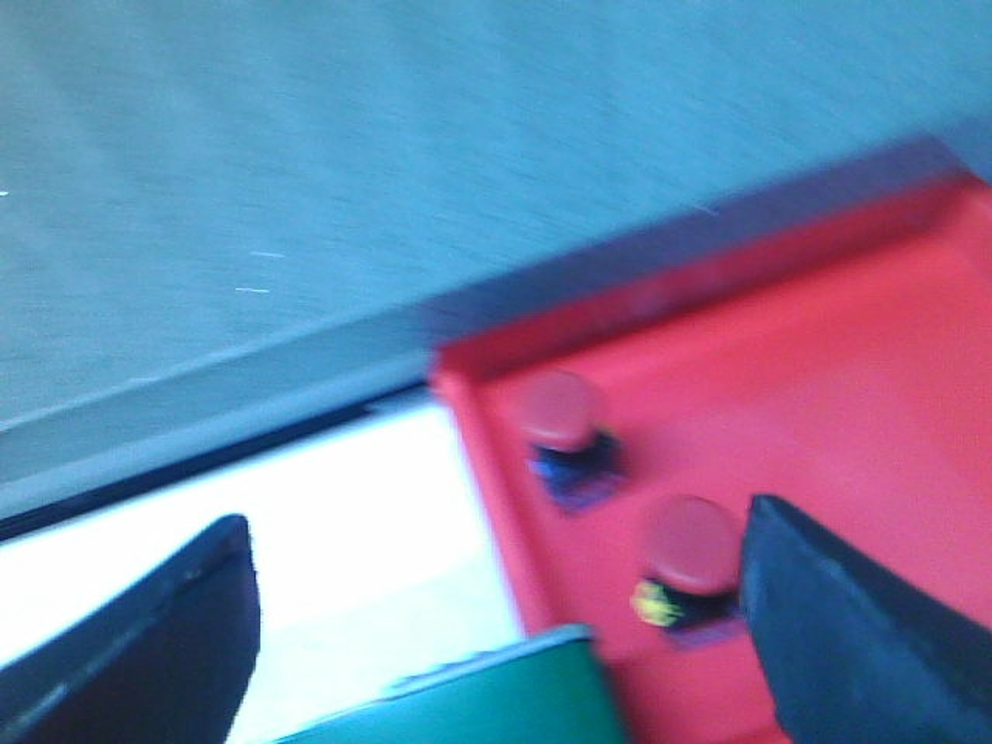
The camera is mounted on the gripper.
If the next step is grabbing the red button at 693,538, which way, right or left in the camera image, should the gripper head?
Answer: right
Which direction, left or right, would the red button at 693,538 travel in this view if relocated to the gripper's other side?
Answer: left
